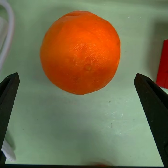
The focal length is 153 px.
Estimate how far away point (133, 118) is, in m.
0.201
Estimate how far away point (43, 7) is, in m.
0.181
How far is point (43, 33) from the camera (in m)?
0.186
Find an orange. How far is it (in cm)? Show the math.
Pixel: (80, 52)
Endpoints: (62, 89), (99, 16)
Apparent size = sqrt((99 - 62)**2 + (89 - 16)**2) = 82 px
Physical size ~ 6.9 cm
Distance = focal length * physical size / apparent size = 153 * 6.9 / 82 = 12.9 cm
